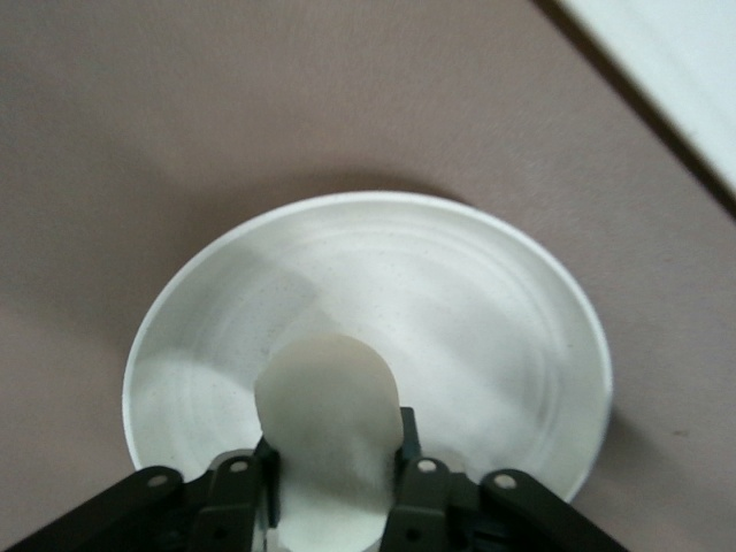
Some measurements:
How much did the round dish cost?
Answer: The photo can't tell me that.
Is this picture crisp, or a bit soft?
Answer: It's a bit soft and blurry, with fairly dim lighting.
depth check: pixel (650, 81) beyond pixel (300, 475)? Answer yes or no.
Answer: yes
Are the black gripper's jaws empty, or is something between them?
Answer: A pale, rounded object is between the jaws.
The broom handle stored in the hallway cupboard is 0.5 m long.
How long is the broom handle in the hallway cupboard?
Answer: The broom handle is 0.5 m long.
